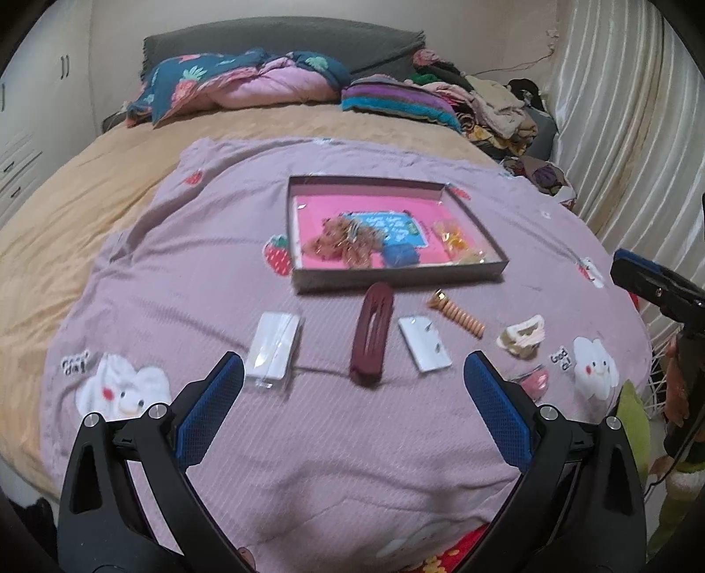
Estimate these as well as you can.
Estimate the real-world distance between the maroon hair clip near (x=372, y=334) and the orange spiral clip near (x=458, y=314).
Around 10.9 cm, point to point.
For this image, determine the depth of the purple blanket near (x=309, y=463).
About 18.0 cm.
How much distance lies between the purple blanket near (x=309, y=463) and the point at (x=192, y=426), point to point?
The distance is about 15.5 cm.
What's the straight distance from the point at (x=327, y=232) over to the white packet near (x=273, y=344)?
Estimated: 17.0 cm.
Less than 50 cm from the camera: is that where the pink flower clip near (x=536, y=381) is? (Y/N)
Y.
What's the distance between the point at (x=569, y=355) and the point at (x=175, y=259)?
It comes to 55.4 cm.
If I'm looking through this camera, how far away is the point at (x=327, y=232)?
Maybe 34.9 cm.
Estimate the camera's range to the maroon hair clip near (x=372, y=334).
Depth: 26.6 cm.
